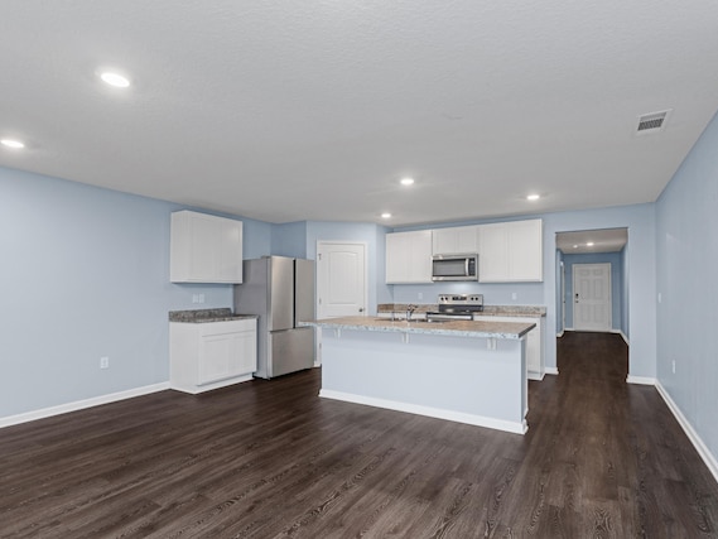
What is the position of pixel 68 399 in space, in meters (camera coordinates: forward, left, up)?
(4.17, 2.97, -1.33)

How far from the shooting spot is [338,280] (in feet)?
22.0

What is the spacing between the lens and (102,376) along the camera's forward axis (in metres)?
4.45

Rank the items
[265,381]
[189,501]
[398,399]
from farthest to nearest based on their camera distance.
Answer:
[265,381]
[398,399]
[189,501]

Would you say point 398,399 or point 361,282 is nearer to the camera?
point 398,399

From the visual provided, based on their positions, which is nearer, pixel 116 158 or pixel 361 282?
pixel 116 158

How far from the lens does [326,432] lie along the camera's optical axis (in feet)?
11.6

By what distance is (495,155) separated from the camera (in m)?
3.38

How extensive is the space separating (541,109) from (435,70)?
865 millimetres

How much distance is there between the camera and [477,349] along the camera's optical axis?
3724 millimetres

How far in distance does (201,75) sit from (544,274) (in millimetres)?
5240

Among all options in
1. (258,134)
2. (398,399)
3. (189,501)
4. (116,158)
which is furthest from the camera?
(398,399)

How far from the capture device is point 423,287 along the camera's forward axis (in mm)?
7116

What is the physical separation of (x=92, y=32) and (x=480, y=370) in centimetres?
357

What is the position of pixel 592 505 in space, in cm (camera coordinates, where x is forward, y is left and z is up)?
(235, -137, -138)

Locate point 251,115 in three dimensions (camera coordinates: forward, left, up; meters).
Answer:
(2.63, 0.70, 1.00)

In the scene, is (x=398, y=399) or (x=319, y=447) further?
(x=398, y=399)

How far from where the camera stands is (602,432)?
3505mm

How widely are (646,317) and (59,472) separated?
20.6ft

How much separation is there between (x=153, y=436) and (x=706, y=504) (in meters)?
3.98

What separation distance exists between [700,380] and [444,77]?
2920 millimetres

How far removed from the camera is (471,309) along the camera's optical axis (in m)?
6.40

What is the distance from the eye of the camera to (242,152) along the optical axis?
333 centimetres
